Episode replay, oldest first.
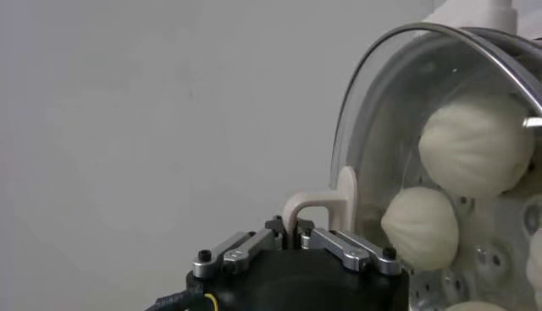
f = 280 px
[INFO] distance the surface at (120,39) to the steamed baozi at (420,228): 0.54 metres
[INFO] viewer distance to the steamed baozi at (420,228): 0.24 metres
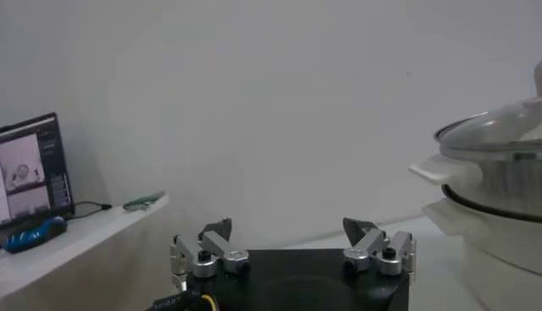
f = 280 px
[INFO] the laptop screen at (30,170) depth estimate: 0.68 metres
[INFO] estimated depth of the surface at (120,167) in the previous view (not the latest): 0.50 metres
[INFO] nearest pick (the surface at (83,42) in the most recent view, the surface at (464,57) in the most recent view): The surface at (464,57) in the most recent view
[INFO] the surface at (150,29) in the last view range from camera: 0.67 metres
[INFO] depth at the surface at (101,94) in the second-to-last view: 0.49 metres
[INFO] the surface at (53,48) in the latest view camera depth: 0.72 metres
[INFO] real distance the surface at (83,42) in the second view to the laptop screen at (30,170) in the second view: 0.35 metres
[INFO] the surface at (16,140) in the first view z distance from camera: 0.49 metres
